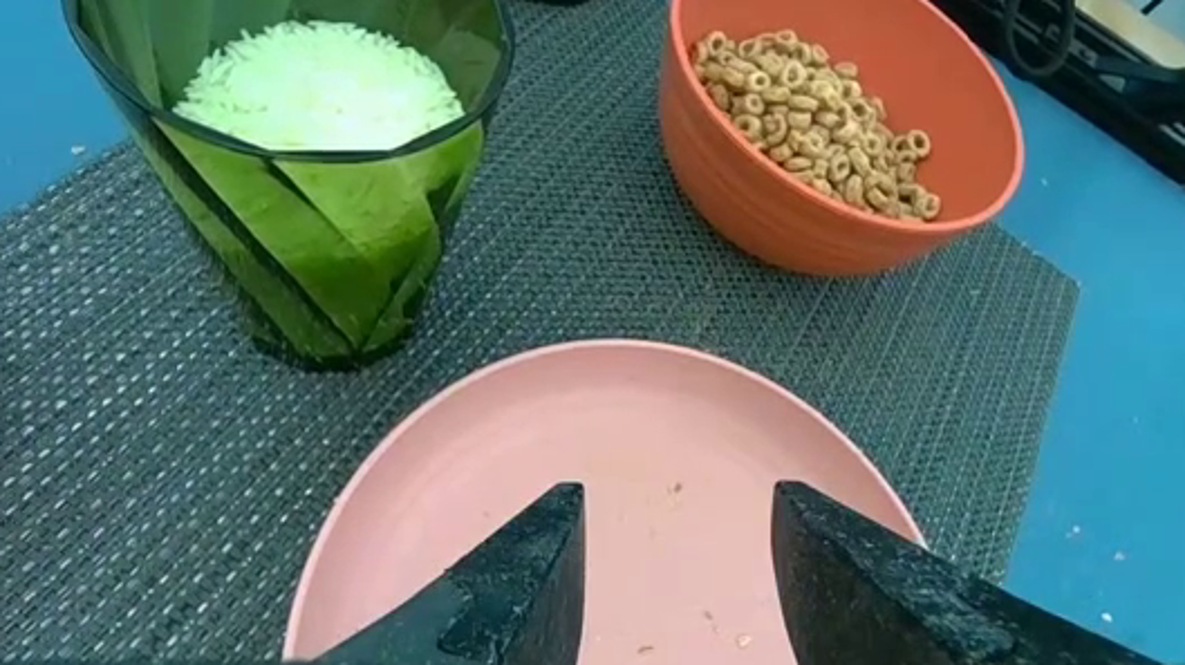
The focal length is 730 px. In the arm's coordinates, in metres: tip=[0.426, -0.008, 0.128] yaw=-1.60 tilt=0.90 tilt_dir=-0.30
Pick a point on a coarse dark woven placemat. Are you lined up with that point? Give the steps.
Coarse dark woven placemat: pixel (104, 538)
Going straight down, the gripper lands at: (512, 661)
Gap right in the picture ≈ -0.117 m
Gap up in the picture ≈ 0.027 m
Picture right, in the arm's axes = (cos(yaw), sin(yaw)) = (cos(-1.60), sin(-1.60)) = (-0.029, -1.000)
Picture up, in the arm's axes = (-sin(yaw), cos(yaw)) = (1.000, -0.029)
Move = gap right · picture right + gap up · picture up = -0.117 · (-0.029, -1.000) + 0.027 · (1.000, -0.029) = (0.030, 0.116) m
Target = tip + move = (0.426, -0.008) + (0.030, 0.116) = (0.456, 0.108) m
Length of the move = √(0.030² + 0.116²) = 0.120 m
Lined up (within 0.02 m)? 0.120 ≥ 0.02, so no
